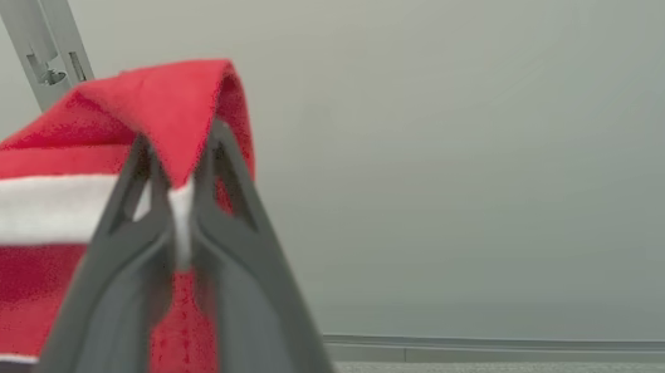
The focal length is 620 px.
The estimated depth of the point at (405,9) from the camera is 51cm.
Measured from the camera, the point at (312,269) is 71cm away.
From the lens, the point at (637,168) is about 61cm away.
